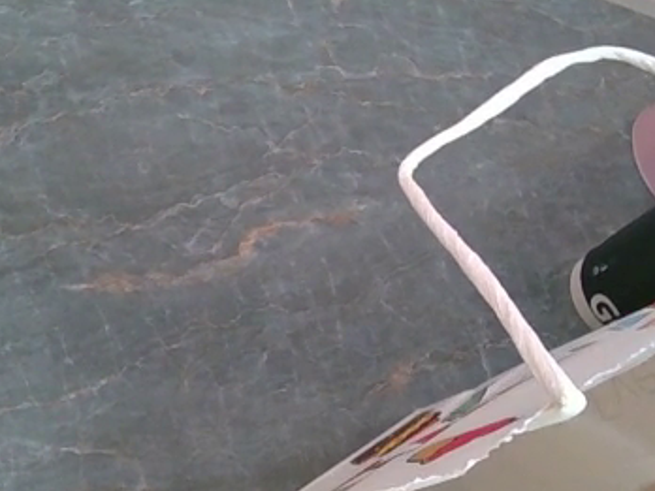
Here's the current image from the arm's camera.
Distance of the point at <202, 395> from camera < 20 cm?
no
Need depth of the point at <548, 313> from the camera.
Close to 48.1 cm.
What's nearer the camera in this picture, the point at <358, 437> or the point at <294, 130>?
Looks like the point at <358, 437>.
